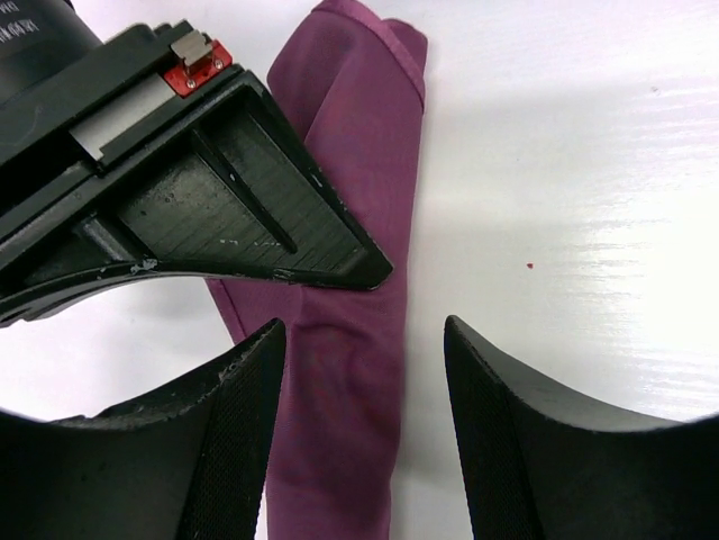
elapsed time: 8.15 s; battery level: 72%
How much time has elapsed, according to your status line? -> The elapsed time is 8.15 s.
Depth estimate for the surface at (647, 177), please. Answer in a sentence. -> The range from the camera to the surface at (647, 177) is 6 in.
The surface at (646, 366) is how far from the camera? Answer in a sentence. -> The distance from the camera to the surface at (646, 366) comes out to 5 in.
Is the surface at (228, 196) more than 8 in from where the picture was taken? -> no
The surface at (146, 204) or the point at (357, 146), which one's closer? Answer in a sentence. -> Between the point at (357, 146) and the surface at (146, 204), the lens is nearest to the surface at (146, 204).
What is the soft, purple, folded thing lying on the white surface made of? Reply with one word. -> Fabric
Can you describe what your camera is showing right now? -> A folded length of purple fabric lies on a shiny white surface, with black gripper parts reaching in from the left and the bottom of the view.
